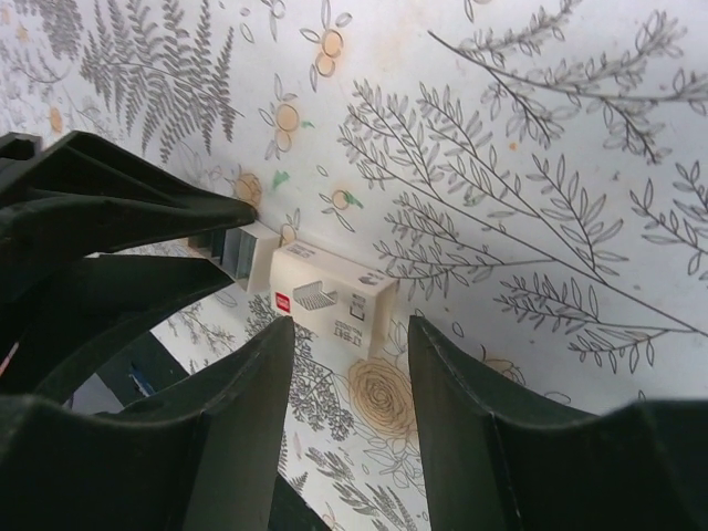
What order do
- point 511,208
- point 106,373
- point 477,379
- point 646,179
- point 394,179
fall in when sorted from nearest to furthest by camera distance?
point 477,379 < point 646,179 < point 511,208 < point 394,179 < point 106,373

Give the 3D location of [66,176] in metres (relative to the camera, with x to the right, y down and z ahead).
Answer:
(-0.108, -0.035, 0.161)

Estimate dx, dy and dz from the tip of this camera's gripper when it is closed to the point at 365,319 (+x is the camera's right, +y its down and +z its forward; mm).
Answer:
(6, 0, 17)

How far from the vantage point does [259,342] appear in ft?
0.38

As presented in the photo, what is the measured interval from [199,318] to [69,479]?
0.24 metres

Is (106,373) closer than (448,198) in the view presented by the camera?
No

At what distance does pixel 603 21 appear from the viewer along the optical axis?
0.11 metres

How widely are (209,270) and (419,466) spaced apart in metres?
0.13

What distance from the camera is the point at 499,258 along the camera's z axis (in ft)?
0.47

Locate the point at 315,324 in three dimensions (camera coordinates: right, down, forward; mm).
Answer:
(-16, 23, 183)

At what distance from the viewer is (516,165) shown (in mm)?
133

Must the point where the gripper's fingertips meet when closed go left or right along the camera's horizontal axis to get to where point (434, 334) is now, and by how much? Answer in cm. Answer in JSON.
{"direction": "right", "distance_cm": 2.4}

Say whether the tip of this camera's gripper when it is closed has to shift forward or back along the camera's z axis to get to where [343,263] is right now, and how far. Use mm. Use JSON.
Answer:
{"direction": "forward", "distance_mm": 31}

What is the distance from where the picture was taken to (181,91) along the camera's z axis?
0.732ft

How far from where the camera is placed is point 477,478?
67 millimetres

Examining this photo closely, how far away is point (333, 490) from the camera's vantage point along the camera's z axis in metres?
0.23

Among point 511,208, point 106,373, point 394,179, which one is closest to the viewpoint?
point 511,208

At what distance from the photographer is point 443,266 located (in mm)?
158

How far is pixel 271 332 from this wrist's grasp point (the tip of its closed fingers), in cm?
3.4

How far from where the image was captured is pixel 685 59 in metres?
0.10

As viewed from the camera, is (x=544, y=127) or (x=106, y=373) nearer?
(x=544, y=127)

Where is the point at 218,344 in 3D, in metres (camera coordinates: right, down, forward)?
(-0.084, 0.046, 0.267)

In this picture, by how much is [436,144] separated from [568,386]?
0.09 meters

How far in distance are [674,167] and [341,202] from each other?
111 millimetres

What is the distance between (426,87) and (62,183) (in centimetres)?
13.6

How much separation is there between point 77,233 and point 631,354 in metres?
0.17
